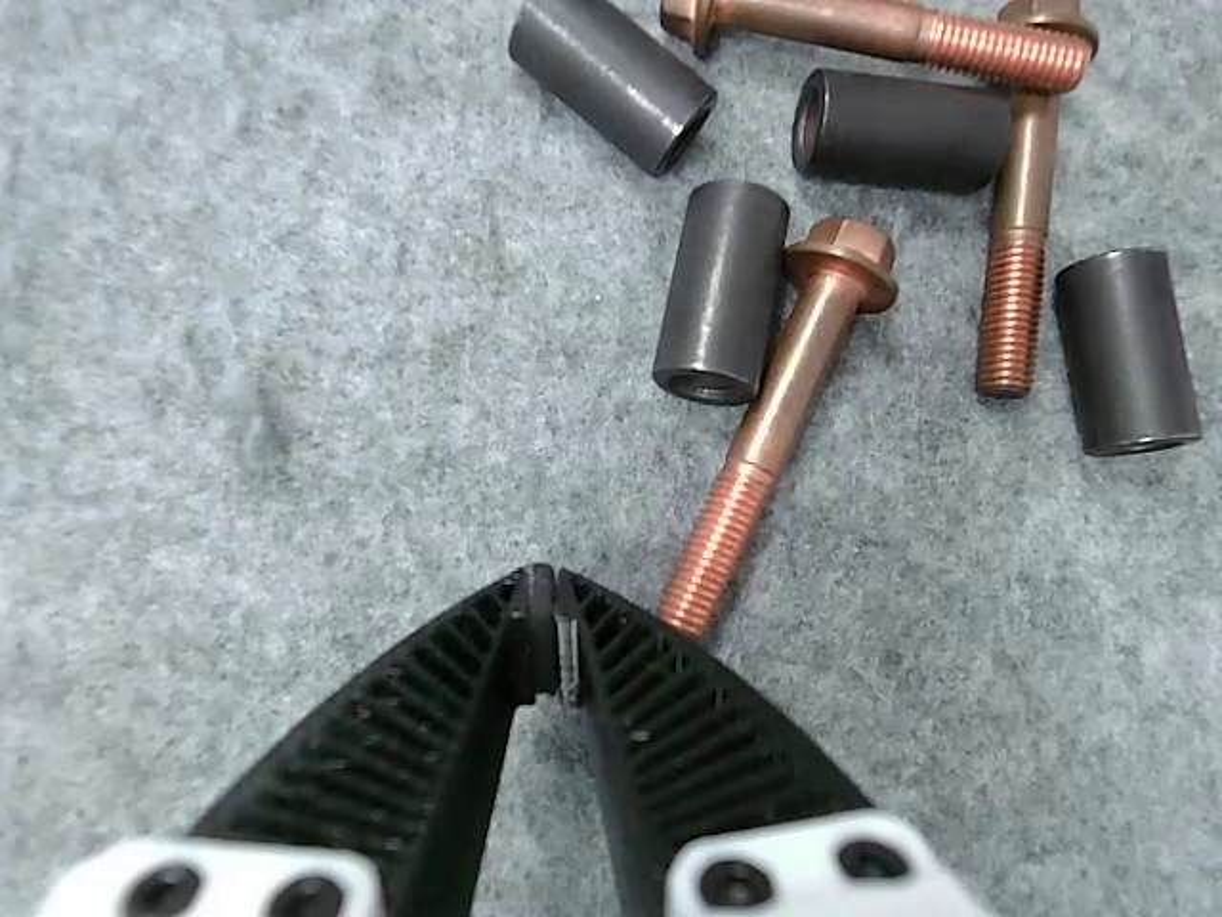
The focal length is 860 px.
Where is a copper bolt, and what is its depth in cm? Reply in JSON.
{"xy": [837, 268], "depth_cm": 13.9}
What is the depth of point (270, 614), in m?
0.141
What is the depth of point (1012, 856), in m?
0.143
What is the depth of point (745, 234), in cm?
13.9
